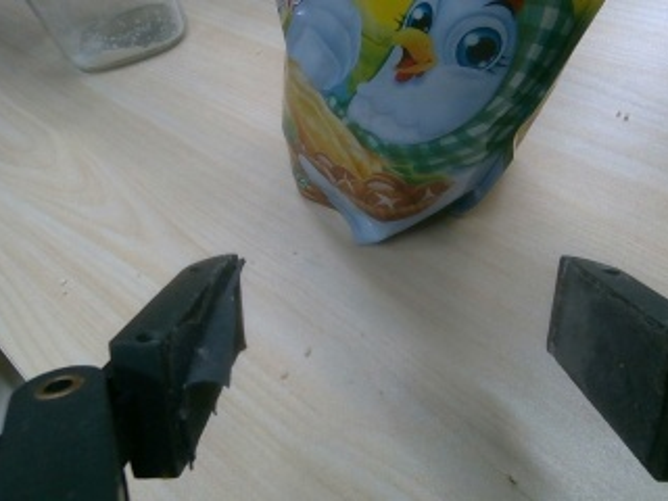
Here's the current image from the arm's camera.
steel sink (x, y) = Not found
estimated depth of the pouch @ (414, 84) (inches) = 4
